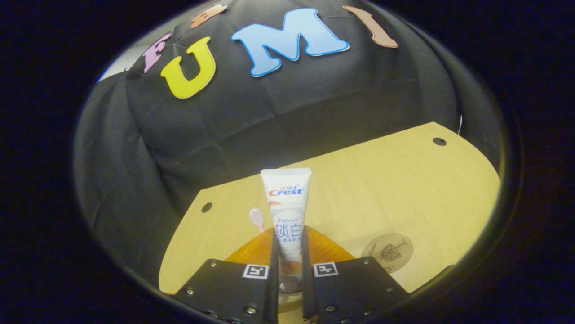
Q: Camera-wise, the surface at (366, 94) or the surface at (308, 268), which is closer?
a) the surface at (366, 94)
b) the surface at (308, 268)
A: b
Q: Let me know the depth of the surface at (405, 186).
a) 29.4 in
b) 9.9 in
c) 50.8 in
d) 17.0 in
A: b
Q: Need to know if the surface at (353, 107) is further from the camera than the surface at (349, 187).
a) No
b) Yes
A: b
Q: Please estimate how far the surface at (244, 110) lies from the surface at (384, 238).
a) 47.5 in
b) 22.3 in
A: b
Q: Guess how far the surface at (244, 110) is from the lens.
a) 18.1 in
b) 39.5 in
c) 8.3 in
A: a
Q: Estimate the true distance between the surface at (366, 94) and the surface at (353, 107).
a) 2.1 in
b) 1.4 in
c) 0.9 in
d) 3.2 in
A: d
